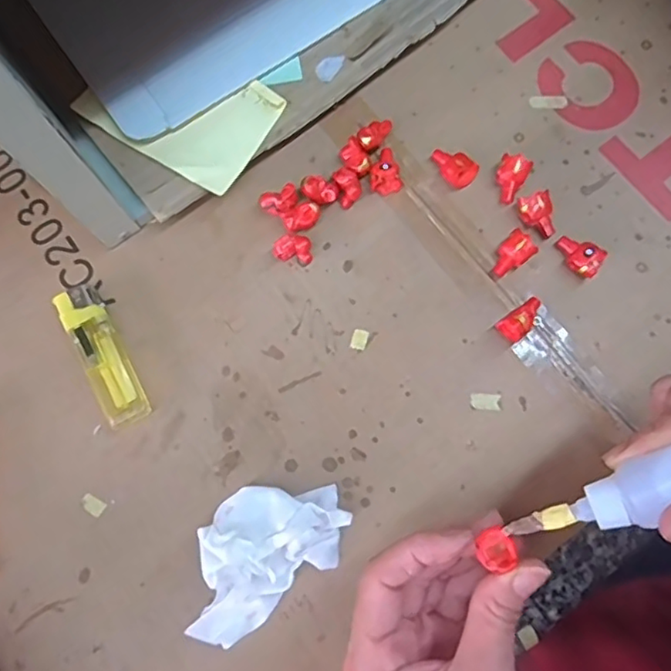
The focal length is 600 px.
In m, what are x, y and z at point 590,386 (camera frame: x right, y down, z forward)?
(0.133, 0.026, 0.314)

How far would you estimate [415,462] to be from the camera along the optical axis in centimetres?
31.0

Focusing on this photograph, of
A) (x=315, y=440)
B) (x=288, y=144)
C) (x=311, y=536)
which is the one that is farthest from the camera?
(x=288, y=144)

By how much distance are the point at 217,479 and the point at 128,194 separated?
6.41 inches

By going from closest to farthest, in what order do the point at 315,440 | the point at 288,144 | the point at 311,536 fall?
the point at 311,536
the point at 315,440
the point at 288,144

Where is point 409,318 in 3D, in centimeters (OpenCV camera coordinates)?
(4.0, -0.9, 32.6)

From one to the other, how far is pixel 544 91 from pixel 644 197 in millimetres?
85

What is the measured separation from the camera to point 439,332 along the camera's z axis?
323 mm

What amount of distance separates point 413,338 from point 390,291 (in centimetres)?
2.9

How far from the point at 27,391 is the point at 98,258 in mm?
81

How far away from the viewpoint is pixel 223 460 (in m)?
0.312

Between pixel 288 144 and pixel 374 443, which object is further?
pixel 288 144

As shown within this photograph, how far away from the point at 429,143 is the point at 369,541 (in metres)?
0.222

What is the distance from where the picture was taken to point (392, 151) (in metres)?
0.347

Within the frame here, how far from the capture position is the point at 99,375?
1.035 feet

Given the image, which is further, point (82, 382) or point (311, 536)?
point (82, 382)

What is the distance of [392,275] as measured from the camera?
332 mm

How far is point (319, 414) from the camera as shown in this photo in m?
0.317

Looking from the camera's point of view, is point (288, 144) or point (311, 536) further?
point (288, 144)

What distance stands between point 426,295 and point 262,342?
93mm

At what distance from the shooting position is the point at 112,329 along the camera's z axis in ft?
1.062

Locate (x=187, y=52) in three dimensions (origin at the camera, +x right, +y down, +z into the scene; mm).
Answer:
(-84, -162, 344)

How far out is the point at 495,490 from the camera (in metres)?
0.304
